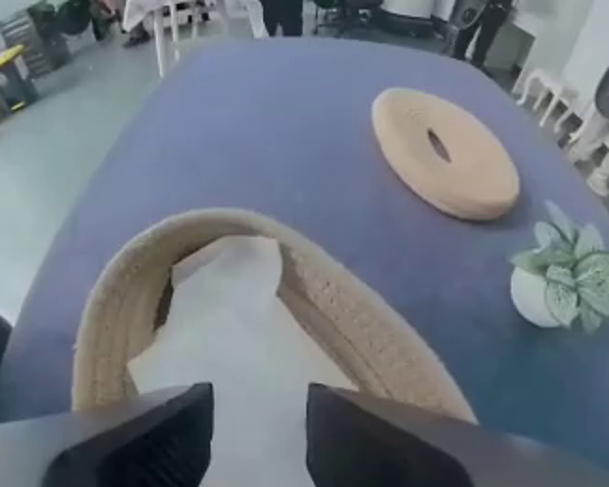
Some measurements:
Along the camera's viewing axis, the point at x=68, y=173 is 1.277 m out.
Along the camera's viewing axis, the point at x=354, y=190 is 0.272 m out.
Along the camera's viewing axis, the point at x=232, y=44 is 0.479 m out.
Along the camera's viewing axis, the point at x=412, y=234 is 0.249 m out.
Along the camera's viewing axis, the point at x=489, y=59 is 2.565 m out.
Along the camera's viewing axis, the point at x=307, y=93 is 0.375 m out.
